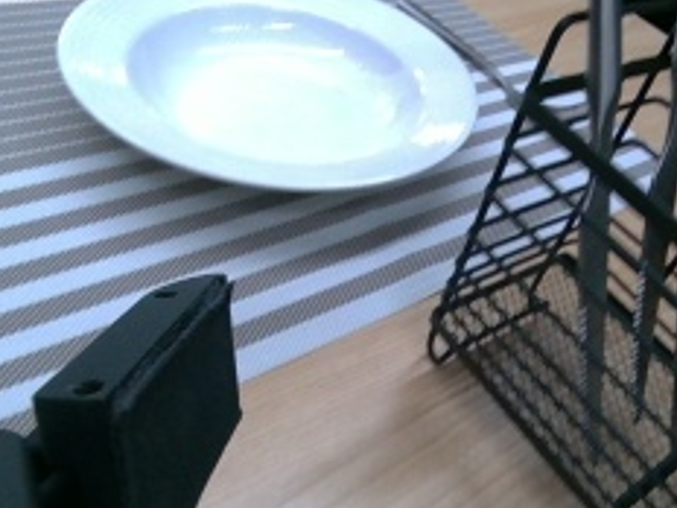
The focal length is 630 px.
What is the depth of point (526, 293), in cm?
27.9
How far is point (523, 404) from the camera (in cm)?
26.0
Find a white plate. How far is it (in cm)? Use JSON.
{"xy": [275, 83], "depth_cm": 36.3}
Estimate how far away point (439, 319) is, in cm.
25.0
